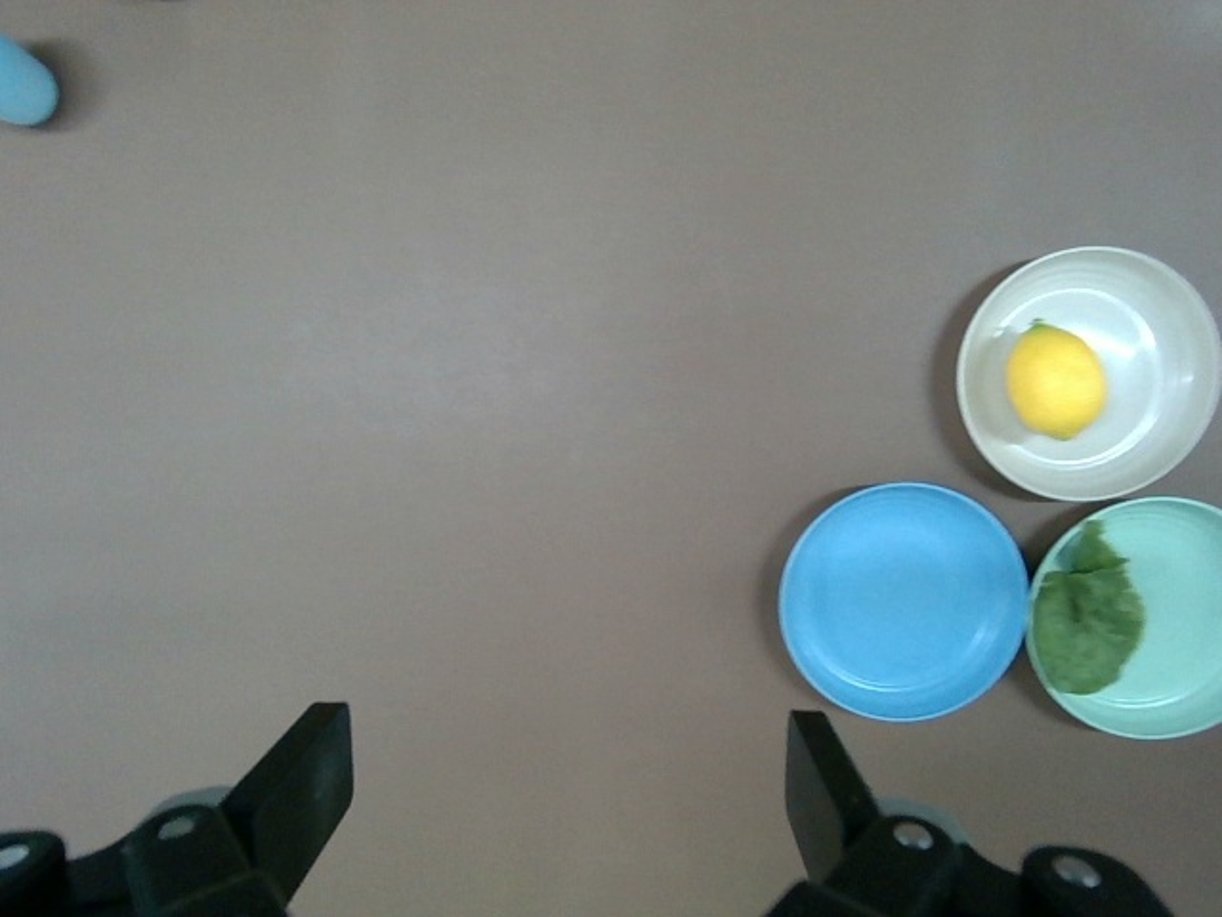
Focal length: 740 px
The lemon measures 8.0 centimetres across.
